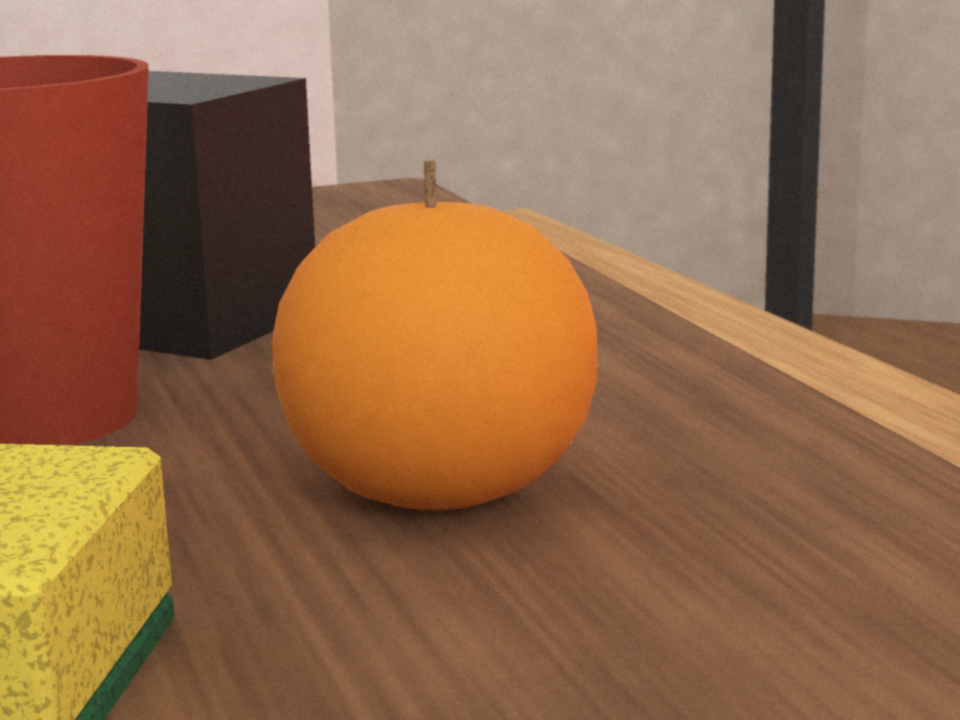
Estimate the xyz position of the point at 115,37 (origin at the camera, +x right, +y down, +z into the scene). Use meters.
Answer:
(-0.200, -0.177, 0.887)

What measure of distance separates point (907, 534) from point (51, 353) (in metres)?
0.210

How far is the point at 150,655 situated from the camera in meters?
0.304

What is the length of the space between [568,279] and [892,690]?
0.378ft

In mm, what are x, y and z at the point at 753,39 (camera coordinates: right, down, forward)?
(489, -572, 2886)

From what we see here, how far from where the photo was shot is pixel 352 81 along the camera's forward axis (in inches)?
124.34

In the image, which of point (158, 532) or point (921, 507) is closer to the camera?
point (158, 532)

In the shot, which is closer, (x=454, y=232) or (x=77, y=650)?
(x=77, y=650)

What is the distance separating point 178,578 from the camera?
0.336 metres

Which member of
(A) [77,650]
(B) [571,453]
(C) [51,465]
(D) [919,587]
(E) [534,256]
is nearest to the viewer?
(A) [77,650]

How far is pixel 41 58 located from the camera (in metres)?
0.440

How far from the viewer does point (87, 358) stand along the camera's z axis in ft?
1.343

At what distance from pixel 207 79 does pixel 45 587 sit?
0.289 m

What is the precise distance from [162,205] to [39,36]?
0.440 m

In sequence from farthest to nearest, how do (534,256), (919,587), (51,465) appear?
(534,256), (919,587), (51,465)

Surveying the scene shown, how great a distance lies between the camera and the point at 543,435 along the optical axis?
0.346m

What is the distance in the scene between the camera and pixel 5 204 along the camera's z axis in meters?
0.385

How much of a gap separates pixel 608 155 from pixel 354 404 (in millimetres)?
2740

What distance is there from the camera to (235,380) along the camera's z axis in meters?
0.464

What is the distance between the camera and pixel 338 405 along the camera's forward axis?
0.339m

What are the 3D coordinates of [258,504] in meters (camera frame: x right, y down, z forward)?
(-0.051, 0.033, 0.374)

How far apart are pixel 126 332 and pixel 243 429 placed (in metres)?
0.039
